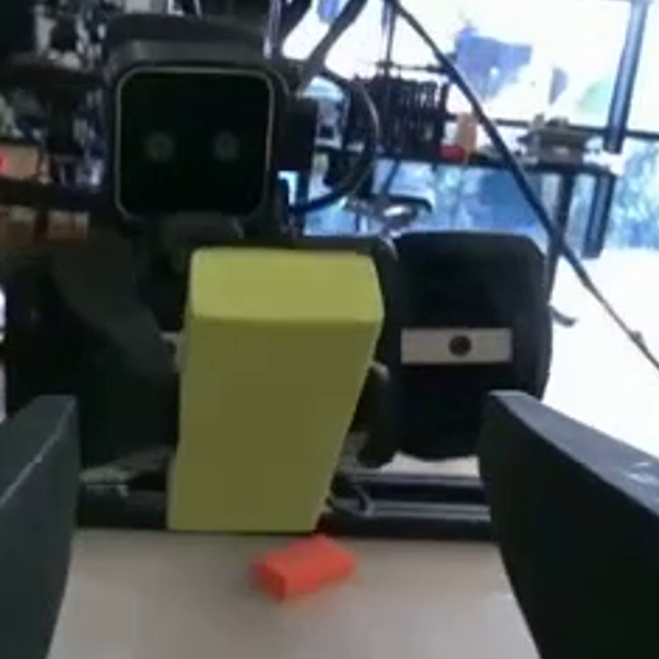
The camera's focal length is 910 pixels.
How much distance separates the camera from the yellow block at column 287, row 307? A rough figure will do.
Roughly 0.14 meters.
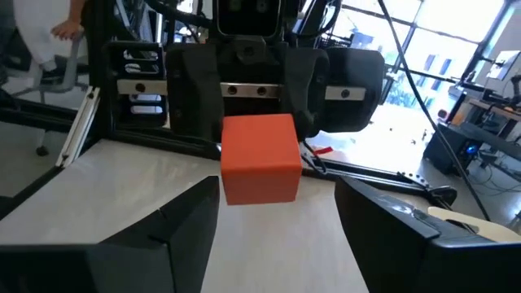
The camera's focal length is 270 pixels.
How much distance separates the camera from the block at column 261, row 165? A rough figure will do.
Roughly 0.10 meters.
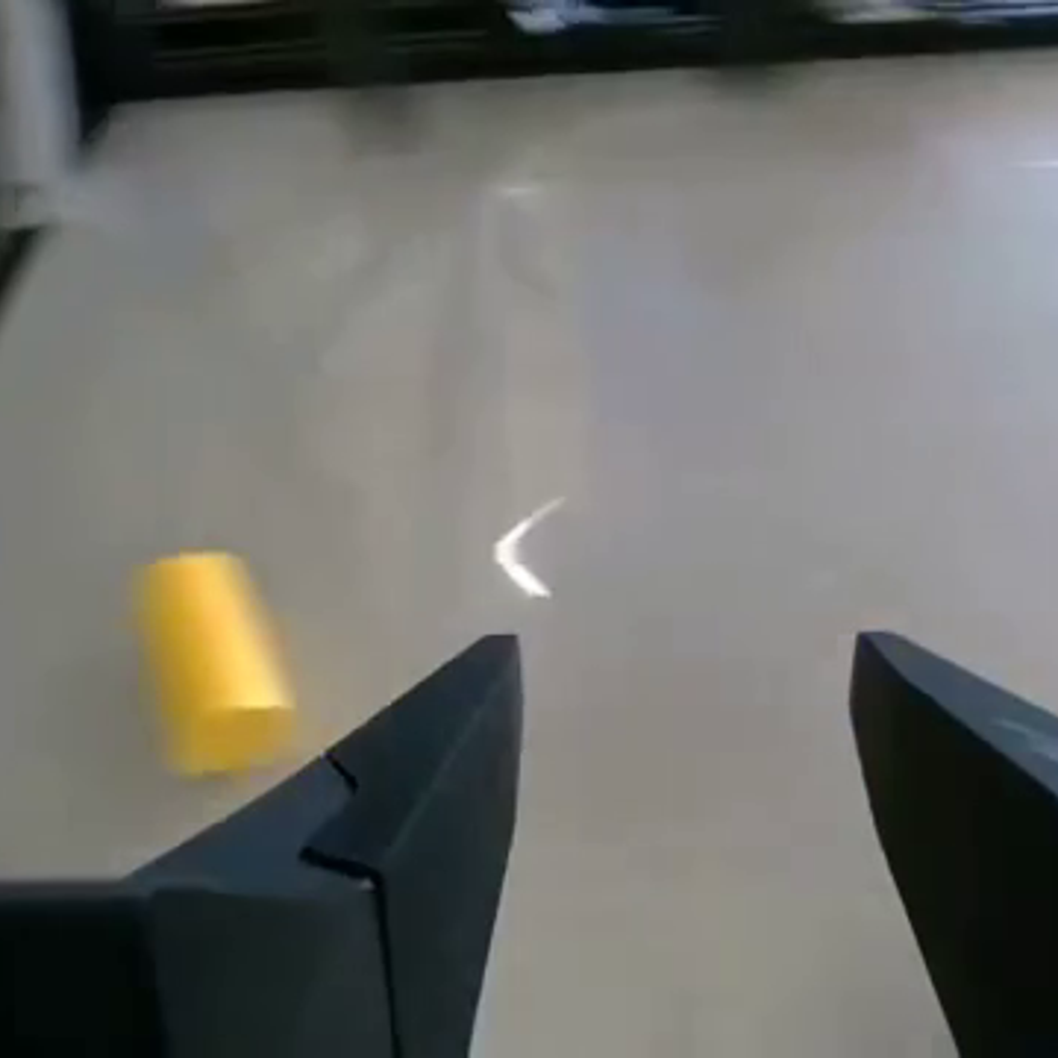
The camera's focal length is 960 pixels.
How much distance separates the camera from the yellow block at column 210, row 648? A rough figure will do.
Roughly 0.27 meters.
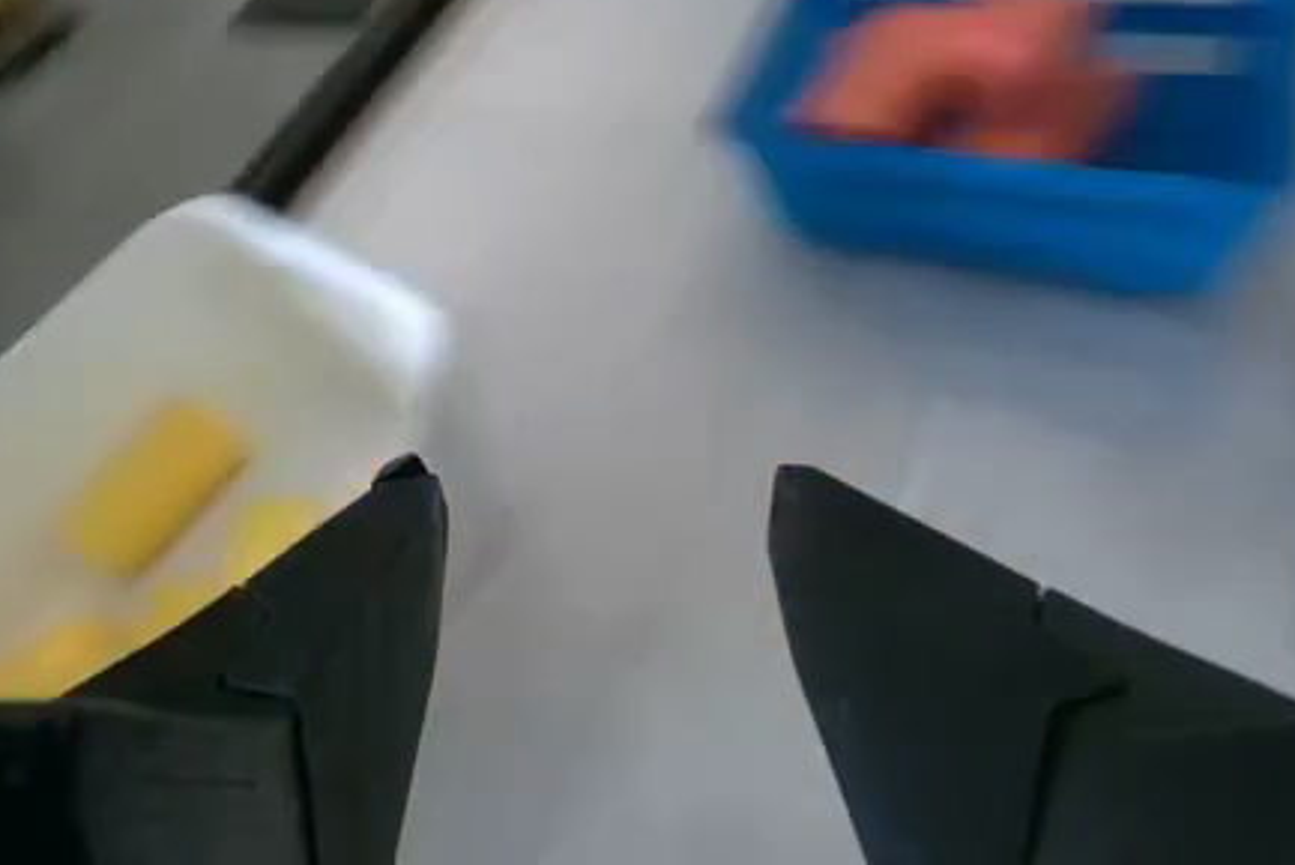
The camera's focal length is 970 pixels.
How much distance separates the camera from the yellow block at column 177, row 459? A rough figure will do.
Roughly 0.33 meters.
